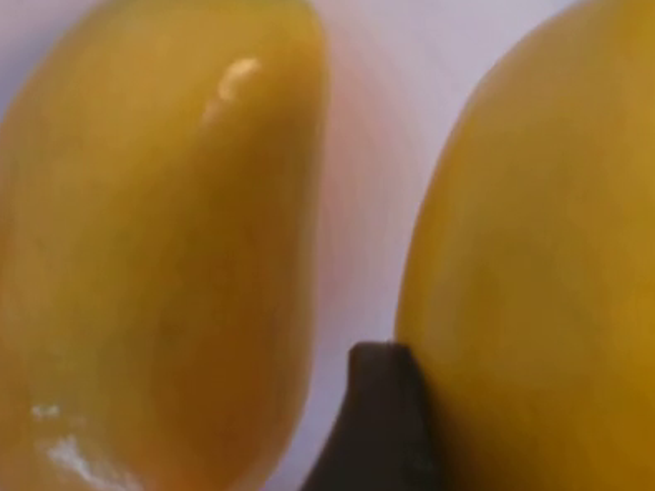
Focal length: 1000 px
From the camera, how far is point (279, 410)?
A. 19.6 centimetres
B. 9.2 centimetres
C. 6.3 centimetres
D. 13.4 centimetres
A.
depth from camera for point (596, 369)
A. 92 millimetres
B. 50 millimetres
A.
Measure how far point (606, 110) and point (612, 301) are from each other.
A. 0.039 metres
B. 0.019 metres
B.
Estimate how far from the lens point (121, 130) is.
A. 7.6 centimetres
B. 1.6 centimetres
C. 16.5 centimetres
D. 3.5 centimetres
C.
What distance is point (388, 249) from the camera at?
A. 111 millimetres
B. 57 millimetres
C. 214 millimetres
C.
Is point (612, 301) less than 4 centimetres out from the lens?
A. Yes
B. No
B.
